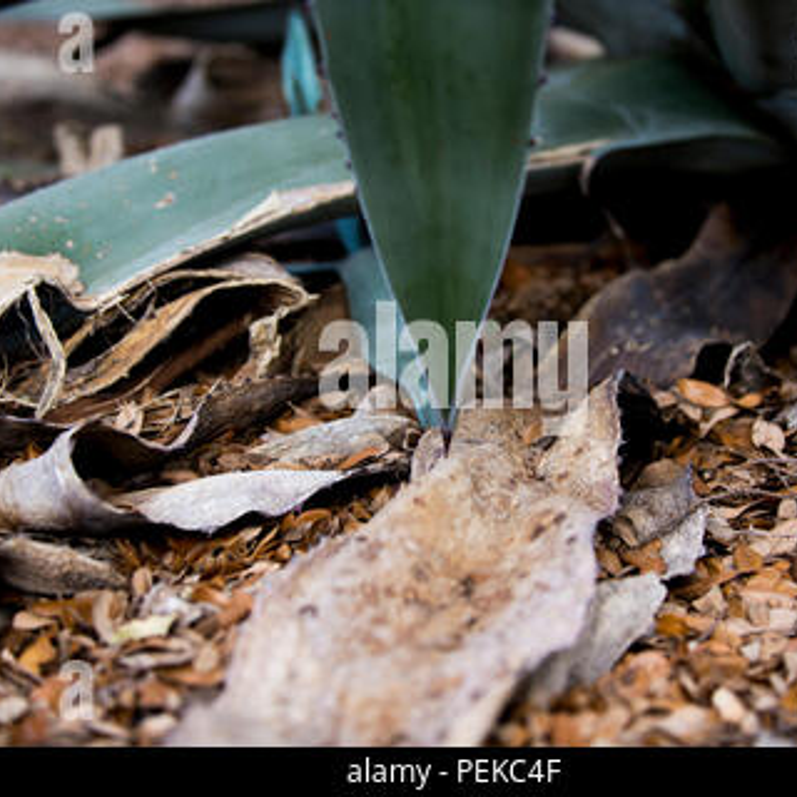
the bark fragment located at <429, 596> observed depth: 71 cm.
